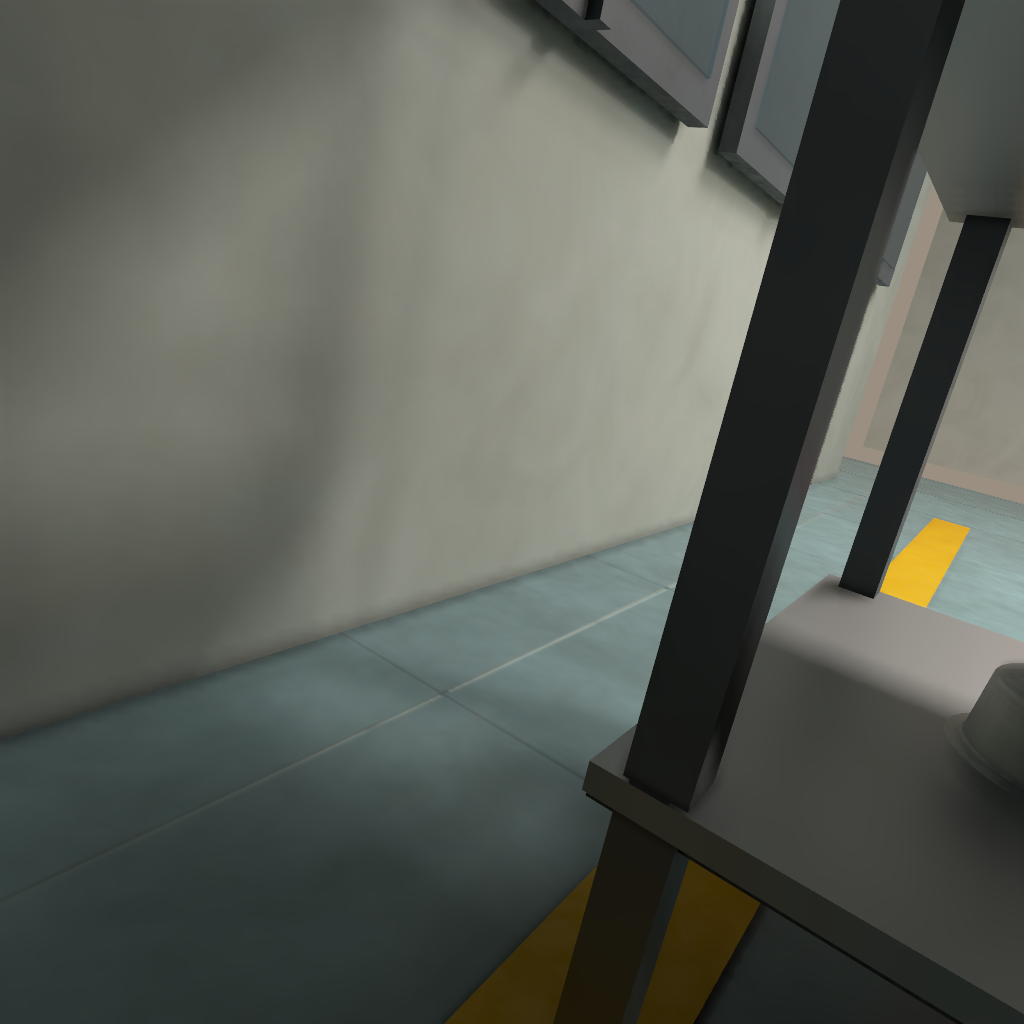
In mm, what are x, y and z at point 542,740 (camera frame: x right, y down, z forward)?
(47, 352, 1121)

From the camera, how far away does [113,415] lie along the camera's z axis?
0.874m

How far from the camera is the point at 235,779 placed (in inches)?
35.58

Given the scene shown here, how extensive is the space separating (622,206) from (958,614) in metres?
1.615

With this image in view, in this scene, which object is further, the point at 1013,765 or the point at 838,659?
the point at 838,659

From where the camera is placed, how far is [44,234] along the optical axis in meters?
0.758

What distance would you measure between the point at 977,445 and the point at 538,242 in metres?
6.589

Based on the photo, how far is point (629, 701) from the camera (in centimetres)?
129.3

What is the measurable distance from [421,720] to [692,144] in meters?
1.518

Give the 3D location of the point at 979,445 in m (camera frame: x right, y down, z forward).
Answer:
(4.208, -0.599, 6.541)

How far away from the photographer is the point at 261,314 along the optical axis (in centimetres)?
99.0

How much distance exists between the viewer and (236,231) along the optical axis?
3.032ft

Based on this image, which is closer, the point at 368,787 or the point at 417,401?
the point at 368,787

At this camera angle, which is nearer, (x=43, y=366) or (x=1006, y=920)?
(x=1006, y=920)

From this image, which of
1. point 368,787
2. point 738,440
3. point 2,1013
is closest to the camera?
point 738,440

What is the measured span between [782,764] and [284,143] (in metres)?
0.920

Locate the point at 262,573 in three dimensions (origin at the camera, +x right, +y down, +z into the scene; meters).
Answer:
(-0.390, 0.096, 1.135)

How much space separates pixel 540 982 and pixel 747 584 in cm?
50.1

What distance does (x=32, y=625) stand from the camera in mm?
877

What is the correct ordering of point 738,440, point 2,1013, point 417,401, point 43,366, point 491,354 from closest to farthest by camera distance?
point 738,440, point 2,1013, point 43,366, point 417,401, point 491,354

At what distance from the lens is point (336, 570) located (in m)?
1.265

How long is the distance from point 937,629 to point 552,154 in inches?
41.30

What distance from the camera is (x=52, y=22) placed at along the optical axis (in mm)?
707
